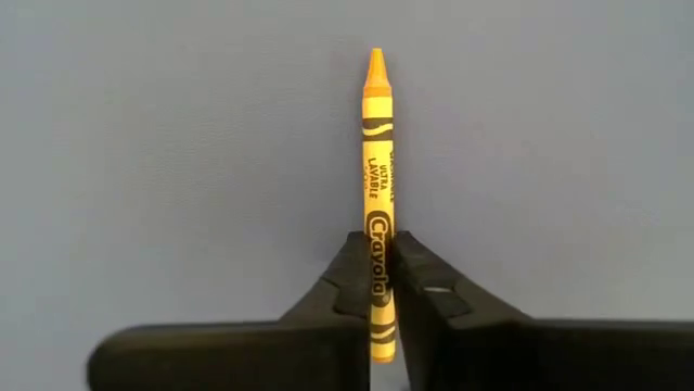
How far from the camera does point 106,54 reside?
0.306 feet

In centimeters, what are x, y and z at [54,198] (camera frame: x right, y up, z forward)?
(-8.3, -0.1, 10.0)

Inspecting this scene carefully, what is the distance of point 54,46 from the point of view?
0.093 meters

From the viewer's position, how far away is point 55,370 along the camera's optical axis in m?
0.109

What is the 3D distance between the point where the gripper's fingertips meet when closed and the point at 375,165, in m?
0.031

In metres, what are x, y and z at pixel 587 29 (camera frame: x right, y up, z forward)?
(0.064, 0.043, 0.092)

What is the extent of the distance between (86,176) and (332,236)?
72 mm

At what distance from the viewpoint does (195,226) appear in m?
0.101

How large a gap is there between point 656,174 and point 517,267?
0.046m

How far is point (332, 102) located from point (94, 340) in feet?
0.334

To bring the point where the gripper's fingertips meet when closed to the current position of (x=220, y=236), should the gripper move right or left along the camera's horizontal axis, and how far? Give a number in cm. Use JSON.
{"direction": "left", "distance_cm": 4.7}

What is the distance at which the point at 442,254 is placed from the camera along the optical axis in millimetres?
103

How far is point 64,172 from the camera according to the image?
9.8 centimetres

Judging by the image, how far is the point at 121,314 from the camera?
0.106 metres

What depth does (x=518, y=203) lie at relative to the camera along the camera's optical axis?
0.328ft

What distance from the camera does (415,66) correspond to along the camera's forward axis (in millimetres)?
94

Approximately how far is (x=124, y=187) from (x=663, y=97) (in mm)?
151

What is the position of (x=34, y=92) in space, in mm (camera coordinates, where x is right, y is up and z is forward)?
(-85, 27, 95)

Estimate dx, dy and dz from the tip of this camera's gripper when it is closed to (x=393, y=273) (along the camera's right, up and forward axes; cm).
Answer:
(0.2, -0.3, -1.4)

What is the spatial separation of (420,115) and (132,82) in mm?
78

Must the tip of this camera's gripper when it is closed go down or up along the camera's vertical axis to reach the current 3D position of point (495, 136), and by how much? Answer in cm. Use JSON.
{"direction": "up", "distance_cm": 3.4}

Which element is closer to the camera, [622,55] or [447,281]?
[447,281]

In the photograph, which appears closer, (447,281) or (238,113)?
(447,281)

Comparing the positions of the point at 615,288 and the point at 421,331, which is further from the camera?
the point at 615,288

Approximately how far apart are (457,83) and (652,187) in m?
0.064
